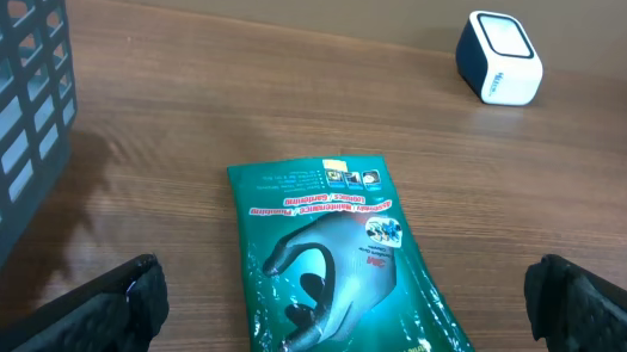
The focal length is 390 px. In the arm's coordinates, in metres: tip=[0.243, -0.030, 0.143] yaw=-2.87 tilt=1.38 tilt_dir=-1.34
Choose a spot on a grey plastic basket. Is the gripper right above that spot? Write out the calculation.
Grey plastic basket: pixel (12, 65)
Spot straight below the gripper: below the picture
Error right in the picture ≈ -0.184 m
Error up in the picture ≈ 0.140 m
Picture right, in the arm's axes = (cos(yaw), sin(yaw)) = (cos(-2.87), sin(-2.87)) = (-0.963, -0.268)
Picture up, in the arm's axes = (-sin(yaw), cos(yaw)) = (0.268, -0.963)
Move = error right × picture right + error up × picture up = -0.184 × (-0.963, -0.268) + 0.140 × (0.268, -0.963) = (0.215, -0.086) m
New position = tip + move = (0.243, -0.030) + (0.215, -0.086) = (0.458, -0.116) m
Distance to move = √(0.215² + (-0.086)²) = 0.232 m
Lined up (within 0.02 m)? 0.232 ≥ 0.02, so no
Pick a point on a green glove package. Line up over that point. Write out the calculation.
Green glove package: pixel (326, 251)
Spot straight below the gripper: below the picture
Error right in the picture ≈ 0.012 m
Error up in the picture ≈ 0.111 m
Picture right, in the arm's axes = (cos(yaw), sin(yaw)) = (cos(-2.87), sin(-2.87)) = (-0.963, -0.268)
Picture up, in the arm's axes = (-sin(yaw), cos(yaw)) = (0.268, -0.963)
Move = error right × picture right + error up × picture up = 0.012 × (-0.963, -0.268) + 0.111 × (0.268, -0.963) = (0.018, -0.110) m
New position = tip + move = (0.243, -0.030) + (0.018, -0.110) = (0.261, -0.140) m
Distance to move = √(0.018² + (-0.110)²) = 0.111 m
Lined up before the move (within 0.02 m)? 0.111 ≥ 0.02, so no
